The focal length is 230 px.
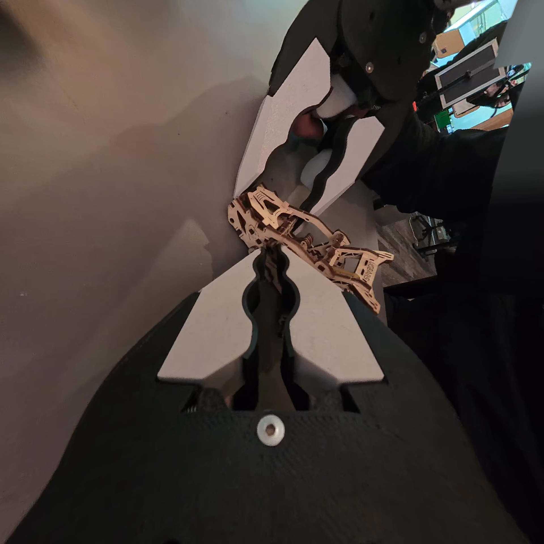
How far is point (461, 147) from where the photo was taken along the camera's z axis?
317 millimetres

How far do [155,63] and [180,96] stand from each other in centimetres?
2.0

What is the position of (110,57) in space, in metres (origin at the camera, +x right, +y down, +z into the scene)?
(-0.087, -0.115, 0.123)

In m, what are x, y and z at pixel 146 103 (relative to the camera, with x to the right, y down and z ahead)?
(-0.073, -0.097, 0.132)

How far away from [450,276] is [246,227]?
0.293 metres

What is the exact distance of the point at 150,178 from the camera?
12.4cm

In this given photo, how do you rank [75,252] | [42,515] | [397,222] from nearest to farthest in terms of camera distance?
[42,515], [75,252], [397,222]

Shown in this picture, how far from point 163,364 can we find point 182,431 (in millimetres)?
23

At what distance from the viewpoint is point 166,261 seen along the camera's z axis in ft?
0.398

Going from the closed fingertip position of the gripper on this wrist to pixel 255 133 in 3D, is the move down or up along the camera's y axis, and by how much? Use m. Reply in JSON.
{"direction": "up", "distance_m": 0.073}

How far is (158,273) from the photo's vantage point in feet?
0.384

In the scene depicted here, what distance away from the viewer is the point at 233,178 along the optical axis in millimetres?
170

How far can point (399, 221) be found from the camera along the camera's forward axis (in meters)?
3.378

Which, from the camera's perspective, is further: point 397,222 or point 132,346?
point 397,222

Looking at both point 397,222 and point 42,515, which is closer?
point 42,515

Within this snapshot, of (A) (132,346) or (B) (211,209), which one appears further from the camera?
(B) (211,209)

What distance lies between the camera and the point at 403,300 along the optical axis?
424mm

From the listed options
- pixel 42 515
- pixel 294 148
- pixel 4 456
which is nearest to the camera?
pixel 42 515

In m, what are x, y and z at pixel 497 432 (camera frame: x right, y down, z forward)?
(0.204, 0.146, 0.207)

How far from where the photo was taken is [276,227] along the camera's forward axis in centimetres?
14.7

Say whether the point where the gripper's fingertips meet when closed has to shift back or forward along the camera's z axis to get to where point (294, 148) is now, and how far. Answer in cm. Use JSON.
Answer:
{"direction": "forward", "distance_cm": 9.2}

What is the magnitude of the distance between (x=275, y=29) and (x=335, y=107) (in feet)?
0.640

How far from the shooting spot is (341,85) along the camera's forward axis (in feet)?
0.527

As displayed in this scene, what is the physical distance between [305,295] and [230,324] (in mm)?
32

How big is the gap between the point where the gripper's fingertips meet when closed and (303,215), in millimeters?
33

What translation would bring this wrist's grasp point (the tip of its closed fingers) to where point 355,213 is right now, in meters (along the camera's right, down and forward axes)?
(0.120, -0.069, 0.177)
